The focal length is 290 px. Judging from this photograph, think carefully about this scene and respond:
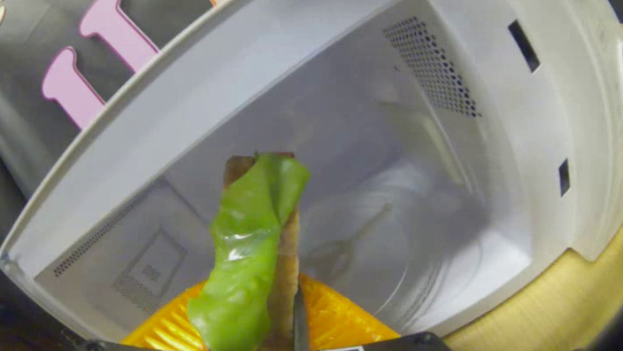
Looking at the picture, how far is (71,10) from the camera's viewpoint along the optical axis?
0.314 meters

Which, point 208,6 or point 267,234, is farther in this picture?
point 208,6

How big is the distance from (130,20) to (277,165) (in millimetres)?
479

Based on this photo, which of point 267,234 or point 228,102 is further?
point 267,234

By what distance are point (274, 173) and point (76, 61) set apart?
56.5 cm

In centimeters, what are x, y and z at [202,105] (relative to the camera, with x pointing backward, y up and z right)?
(-8.0, 2.4, -3.3)

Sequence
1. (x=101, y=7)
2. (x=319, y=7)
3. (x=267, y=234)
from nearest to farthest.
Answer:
(x=319, y=7) → (x=267, y=234) → (x=101, y=7)

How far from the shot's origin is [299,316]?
96mm

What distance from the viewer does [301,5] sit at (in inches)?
2.76

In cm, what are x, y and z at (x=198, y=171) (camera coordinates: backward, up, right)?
(-34.1, 0.4, -14.3)

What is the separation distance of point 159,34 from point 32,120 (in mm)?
429

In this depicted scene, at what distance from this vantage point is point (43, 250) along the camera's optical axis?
0.312 ft

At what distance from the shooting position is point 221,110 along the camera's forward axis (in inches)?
3.20

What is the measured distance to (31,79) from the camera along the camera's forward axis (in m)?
0.365

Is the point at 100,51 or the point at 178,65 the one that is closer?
the point at 178,65

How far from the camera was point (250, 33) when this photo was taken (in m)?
0.072

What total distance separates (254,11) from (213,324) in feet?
0.373

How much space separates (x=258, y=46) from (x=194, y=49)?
0.78 inches

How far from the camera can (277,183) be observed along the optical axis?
112mm

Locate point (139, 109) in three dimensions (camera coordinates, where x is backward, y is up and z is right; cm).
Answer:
(-7.7, 2.4, -5.5)

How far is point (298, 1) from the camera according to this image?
6.9cm

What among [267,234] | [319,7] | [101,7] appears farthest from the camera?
[101,7]
